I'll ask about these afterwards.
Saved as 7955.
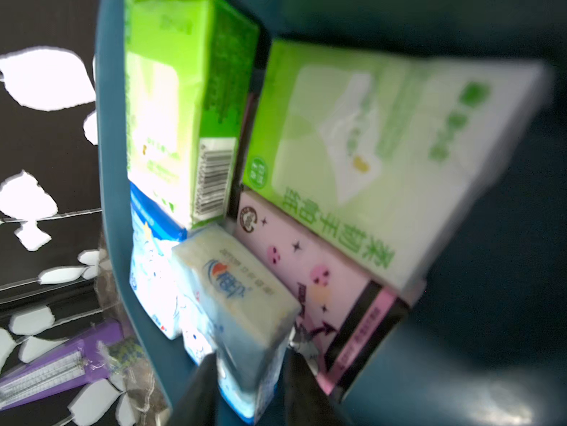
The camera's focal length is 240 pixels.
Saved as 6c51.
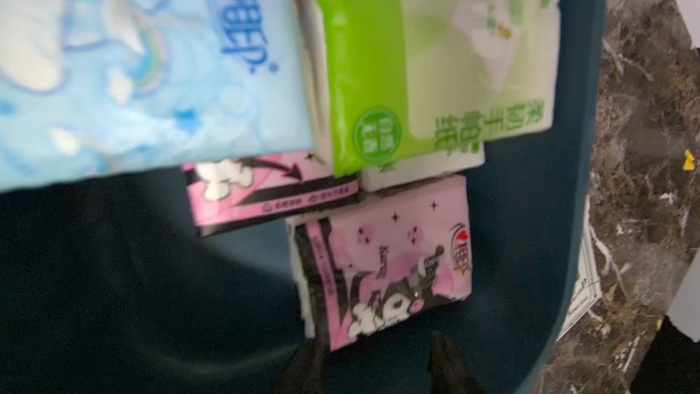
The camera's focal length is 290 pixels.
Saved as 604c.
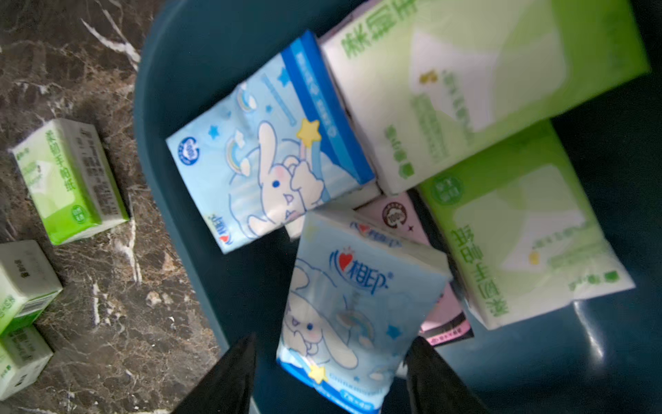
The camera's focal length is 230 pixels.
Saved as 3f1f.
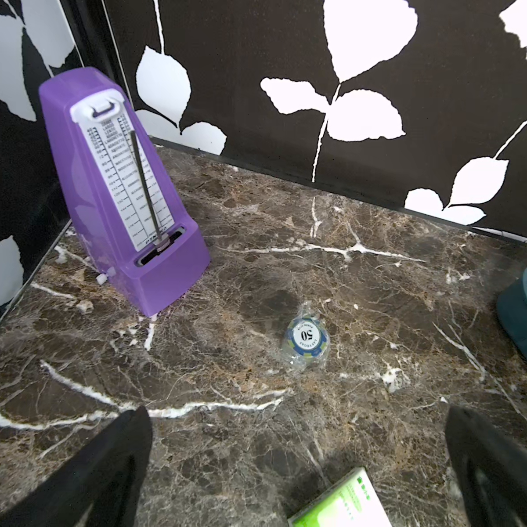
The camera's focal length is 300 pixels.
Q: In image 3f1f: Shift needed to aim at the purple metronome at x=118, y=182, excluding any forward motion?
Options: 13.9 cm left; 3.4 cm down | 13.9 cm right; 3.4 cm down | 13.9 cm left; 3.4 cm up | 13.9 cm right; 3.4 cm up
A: 13.9 cm left; 3.4 cm up
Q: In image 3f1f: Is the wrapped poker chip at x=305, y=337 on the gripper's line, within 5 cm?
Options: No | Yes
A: No
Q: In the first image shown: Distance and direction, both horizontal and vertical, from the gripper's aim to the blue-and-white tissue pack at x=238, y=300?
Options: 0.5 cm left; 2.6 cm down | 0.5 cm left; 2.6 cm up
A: 0.5 cm left; 2.6 cm up
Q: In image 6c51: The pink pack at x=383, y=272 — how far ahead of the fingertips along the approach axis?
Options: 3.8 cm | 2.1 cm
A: 2.1 cm
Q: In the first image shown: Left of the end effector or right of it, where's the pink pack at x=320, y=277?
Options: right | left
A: right
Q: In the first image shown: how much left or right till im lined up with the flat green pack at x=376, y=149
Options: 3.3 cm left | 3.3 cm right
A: 3.3 cm right
